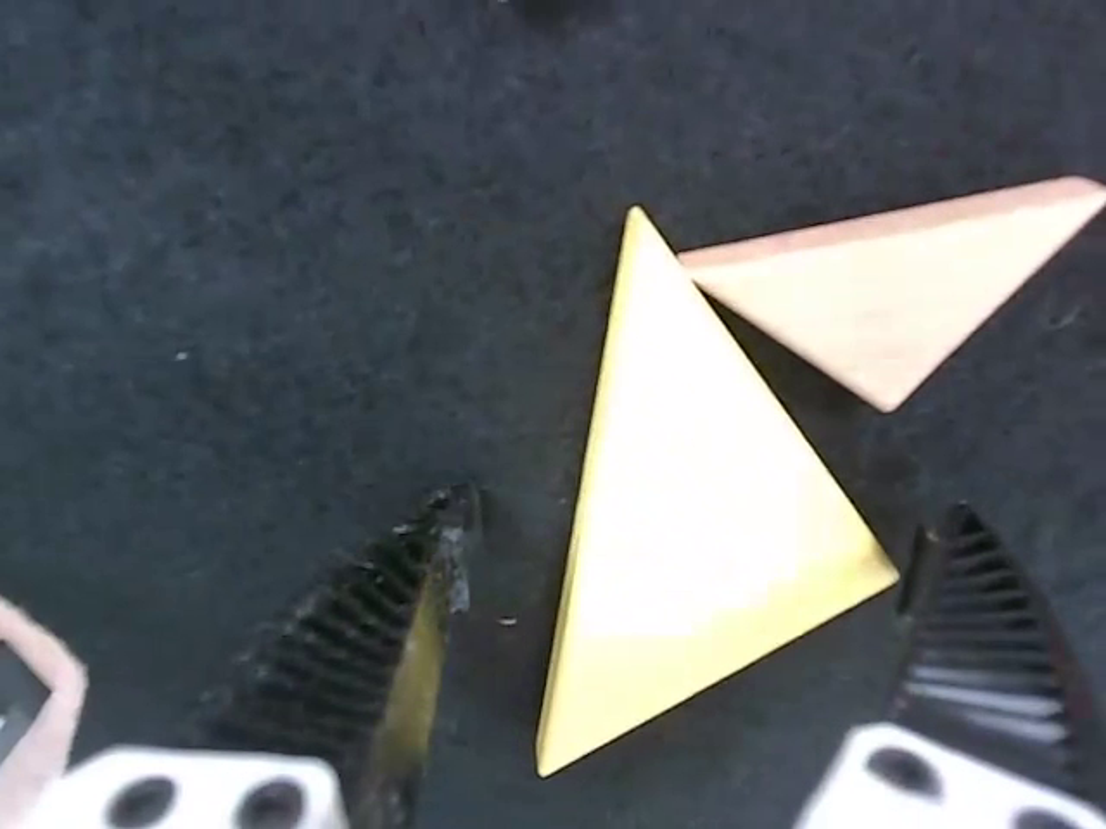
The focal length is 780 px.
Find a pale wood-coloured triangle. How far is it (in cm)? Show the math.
Pixel: (880, 292)
Edge pixels: (889, 211), (923, 380)
Apparent size = √((923 − 889)² + (380 − 211)²) = 172 px
Actual size ≈ 2.2 cm
Distance from the camera = focal length × actual size / apparent size = 780 × 2.2 / 172 = 10.0 cm
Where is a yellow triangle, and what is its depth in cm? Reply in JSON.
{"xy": [690, 518], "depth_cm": 11.3}
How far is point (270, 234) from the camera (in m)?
0.10
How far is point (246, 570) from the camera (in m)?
0.12
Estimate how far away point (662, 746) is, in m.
0.15
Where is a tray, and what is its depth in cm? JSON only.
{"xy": [28, 683], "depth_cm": 12.3}
